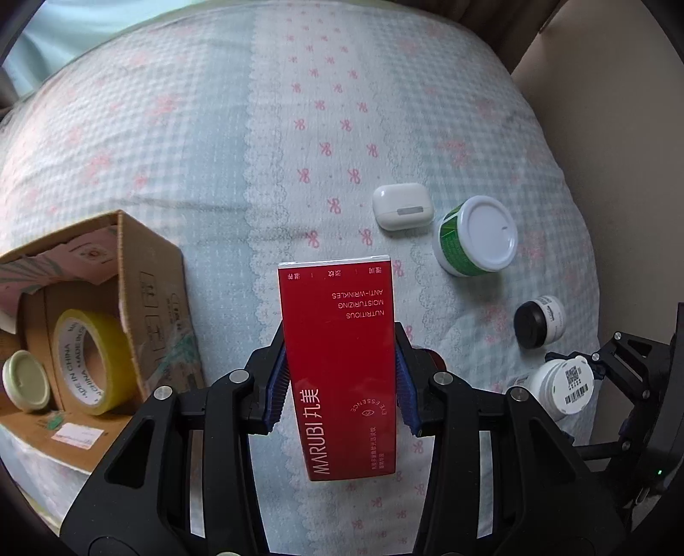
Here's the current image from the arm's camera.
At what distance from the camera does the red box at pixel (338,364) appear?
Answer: 9.2 cm
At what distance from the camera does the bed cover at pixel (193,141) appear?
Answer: 21.9 cm
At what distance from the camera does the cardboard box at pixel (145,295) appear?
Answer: 12.4 cm
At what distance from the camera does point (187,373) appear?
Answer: 15.6 cm
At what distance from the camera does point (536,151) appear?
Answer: 31.5 cm
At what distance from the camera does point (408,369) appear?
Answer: 8.4 cm
